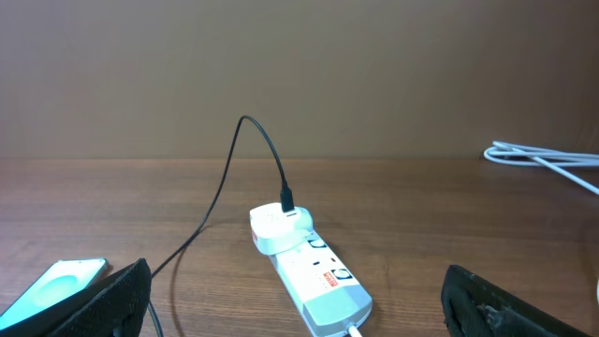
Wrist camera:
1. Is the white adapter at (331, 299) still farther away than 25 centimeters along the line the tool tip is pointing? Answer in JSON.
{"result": false}
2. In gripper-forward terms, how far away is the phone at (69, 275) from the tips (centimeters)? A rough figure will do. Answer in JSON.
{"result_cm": 19}
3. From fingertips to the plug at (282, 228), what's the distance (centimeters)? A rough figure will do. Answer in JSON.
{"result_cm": 24}
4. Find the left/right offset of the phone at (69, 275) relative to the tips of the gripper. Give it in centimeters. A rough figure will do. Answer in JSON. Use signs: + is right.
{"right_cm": -26}
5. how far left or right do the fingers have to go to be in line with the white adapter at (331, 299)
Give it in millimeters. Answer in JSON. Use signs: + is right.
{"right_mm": 32}
